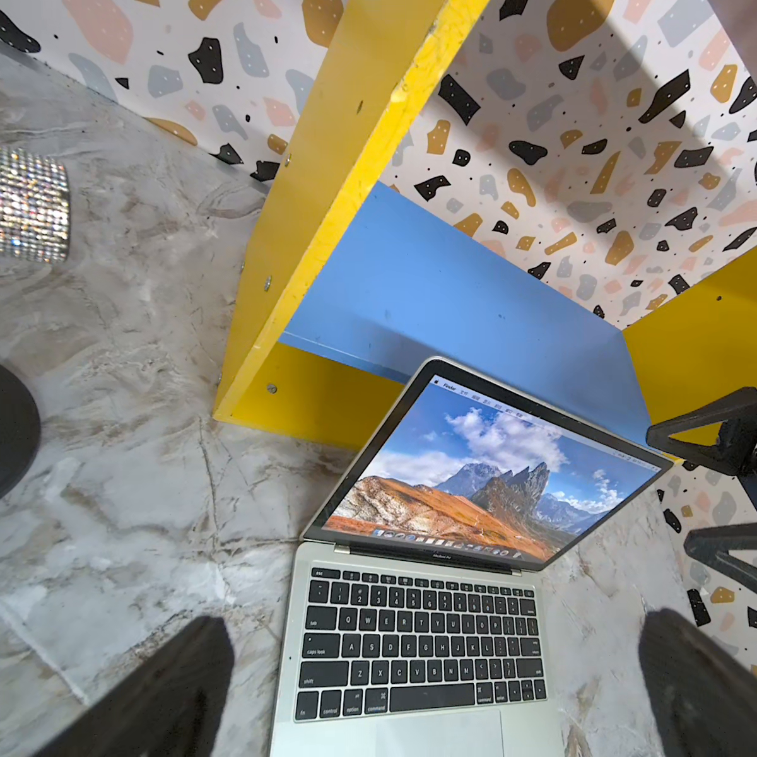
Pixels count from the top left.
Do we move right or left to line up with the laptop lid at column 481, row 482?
right
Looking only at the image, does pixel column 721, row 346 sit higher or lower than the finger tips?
higher
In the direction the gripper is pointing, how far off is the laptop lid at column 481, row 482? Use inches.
8.6
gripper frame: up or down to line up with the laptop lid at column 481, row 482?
down
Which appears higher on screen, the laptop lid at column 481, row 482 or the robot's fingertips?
the laptop lid at column 481, row 482
